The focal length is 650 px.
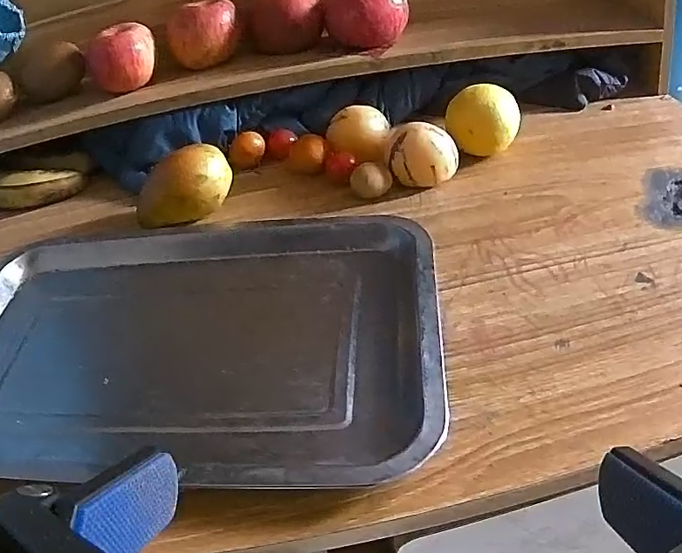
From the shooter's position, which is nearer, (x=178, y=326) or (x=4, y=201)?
(x=178, y=326)

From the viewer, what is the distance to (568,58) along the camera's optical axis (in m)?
0.537

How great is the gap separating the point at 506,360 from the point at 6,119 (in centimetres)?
46.9

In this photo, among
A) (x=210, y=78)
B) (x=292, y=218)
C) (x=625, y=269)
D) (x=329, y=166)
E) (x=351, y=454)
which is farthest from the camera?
(x=210, y=78)

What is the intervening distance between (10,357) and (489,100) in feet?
1.206

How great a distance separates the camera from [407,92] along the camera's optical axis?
0.531 m

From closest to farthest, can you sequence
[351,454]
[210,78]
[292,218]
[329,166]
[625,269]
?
[351,454], [625,269], [292,218], [329,166], [210,78]

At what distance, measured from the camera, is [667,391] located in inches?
11.12

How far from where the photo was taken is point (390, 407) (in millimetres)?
298

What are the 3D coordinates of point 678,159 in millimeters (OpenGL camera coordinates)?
(261, 94, -456)

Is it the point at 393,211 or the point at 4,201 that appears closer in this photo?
the point at 393,211

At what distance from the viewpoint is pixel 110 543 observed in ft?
0.314

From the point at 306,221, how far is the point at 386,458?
18.9 centimetres

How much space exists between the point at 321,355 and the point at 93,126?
30.0 centimetres

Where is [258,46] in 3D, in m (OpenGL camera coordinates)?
(-0.073, 0.196, -0.532)

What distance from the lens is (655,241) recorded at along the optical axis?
1.234 feet

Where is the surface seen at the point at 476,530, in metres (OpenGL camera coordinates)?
(0.058, -0.112, -0.268)

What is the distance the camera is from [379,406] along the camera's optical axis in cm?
30.1

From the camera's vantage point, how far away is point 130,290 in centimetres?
40.0

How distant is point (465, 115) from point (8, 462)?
37.4cm

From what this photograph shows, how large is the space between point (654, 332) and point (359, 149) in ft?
0.839

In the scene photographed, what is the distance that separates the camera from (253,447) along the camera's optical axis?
0.290 meters
